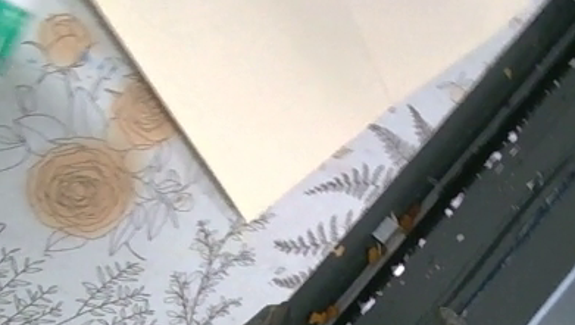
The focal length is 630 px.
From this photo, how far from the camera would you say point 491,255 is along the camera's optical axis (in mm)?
373

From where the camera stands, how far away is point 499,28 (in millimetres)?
330

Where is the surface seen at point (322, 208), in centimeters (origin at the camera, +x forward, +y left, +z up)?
(31.4, -1.8, -2.3)

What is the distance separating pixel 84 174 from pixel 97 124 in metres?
0.02

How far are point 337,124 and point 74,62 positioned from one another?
117 millimetres

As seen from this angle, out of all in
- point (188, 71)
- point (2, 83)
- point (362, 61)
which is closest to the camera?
point (2, 83)

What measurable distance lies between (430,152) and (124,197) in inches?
6.16

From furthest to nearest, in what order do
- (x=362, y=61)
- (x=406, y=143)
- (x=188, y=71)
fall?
(x=406, y=143) → (x=362, y=61) → (x=188, y=71)

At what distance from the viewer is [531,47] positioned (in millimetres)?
345

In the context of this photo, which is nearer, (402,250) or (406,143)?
(406,143)

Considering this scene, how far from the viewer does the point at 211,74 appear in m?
0.27

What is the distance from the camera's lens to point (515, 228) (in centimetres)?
37.4

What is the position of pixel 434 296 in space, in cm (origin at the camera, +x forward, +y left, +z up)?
(36.1, -8.7, -7.9)

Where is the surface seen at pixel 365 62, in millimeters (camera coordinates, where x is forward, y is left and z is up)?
(303, -38, 46)

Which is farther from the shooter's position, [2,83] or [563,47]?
[563,47]

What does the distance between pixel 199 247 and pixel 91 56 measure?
0.09 metres

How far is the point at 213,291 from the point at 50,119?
10.5 cm

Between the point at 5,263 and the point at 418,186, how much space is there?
0.653 feet

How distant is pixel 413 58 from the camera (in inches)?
12.33

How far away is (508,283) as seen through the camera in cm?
38.1

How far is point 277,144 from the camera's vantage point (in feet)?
0.97

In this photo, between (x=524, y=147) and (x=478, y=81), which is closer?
(x=478, y=81)

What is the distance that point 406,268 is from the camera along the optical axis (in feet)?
1.14
